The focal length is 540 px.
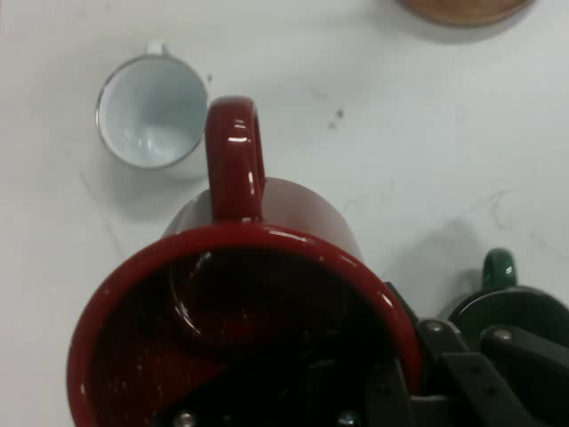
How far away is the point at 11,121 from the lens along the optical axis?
1.609 ft

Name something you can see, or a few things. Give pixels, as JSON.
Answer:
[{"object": "red mug", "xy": [268, 294]}]

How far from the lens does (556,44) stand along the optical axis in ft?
1.401

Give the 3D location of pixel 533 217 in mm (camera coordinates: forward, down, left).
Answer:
(418, 4, -192)

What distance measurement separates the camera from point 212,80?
0.468 m

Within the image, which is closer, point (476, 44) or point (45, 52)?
point (476, 44)

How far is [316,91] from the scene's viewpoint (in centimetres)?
45.3

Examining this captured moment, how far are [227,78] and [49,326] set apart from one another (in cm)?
26.5

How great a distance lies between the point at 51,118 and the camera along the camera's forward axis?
48.6cm

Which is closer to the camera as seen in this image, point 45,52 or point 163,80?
point 163,80

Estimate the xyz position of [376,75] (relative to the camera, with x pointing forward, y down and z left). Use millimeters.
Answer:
(446, -114, -76)

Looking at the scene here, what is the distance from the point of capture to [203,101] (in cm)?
42.1

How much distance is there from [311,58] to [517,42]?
0.539 feet

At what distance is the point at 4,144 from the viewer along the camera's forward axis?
48.9cm

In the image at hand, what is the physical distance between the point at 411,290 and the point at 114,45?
333mm

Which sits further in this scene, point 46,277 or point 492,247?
point 46,277

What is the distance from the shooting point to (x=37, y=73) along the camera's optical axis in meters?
0.491

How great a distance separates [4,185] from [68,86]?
10.5 centimetres
